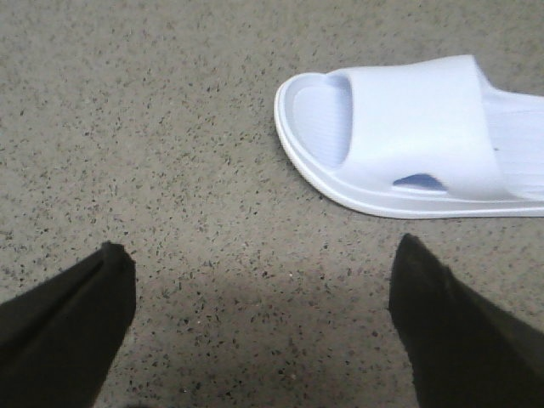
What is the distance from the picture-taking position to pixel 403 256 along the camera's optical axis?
0.11 meters

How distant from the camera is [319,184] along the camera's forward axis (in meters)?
0.26

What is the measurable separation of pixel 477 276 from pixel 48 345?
24.1 cm

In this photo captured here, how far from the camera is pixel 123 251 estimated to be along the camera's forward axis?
0.10m

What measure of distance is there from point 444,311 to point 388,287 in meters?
0.16

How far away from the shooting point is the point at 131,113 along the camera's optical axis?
0.961ft

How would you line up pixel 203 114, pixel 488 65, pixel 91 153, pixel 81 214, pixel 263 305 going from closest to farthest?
pixel 263 305 < pixel 81 214 < pixel 91 153 < pixel 203 114 < pixel 488 65

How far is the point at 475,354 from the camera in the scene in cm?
7.7

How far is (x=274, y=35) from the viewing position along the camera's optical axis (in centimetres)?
34.0

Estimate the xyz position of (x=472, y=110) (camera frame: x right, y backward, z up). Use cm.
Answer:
(11.3, -23.7, 4.2)

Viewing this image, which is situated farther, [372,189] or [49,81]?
[49,81]

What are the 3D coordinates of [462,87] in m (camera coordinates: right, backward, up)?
(0.110, -0.243, 0.057)

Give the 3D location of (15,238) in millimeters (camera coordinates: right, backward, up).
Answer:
(-150, -246, -31)

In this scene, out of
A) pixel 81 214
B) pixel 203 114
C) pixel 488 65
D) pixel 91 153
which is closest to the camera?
pixel 81 214

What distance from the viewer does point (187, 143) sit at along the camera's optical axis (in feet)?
0.93

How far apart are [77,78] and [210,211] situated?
0.15m

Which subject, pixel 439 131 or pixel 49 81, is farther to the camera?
pixel 49 81

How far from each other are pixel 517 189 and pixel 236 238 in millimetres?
189

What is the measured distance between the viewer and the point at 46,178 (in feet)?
0.87

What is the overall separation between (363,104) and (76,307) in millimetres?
213

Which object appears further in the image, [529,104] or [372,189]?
[529,104]

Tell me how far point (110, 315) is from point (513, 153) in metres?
0.29

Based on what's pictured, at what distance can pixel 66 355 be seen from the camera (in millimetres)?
78
